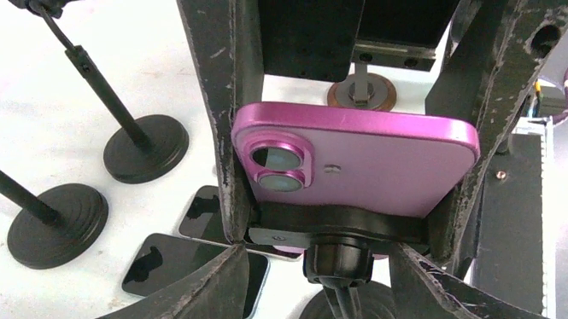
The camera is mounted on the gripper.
The stand seen at (57, 226) should sit in the middle of the final image. Trimming is not allowed, only adding canvas: which side, left or right?
left
Taking x to grow rightward, would the offset dx = x_centre - x_object for the phone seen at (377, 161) be positive or negative?
negative
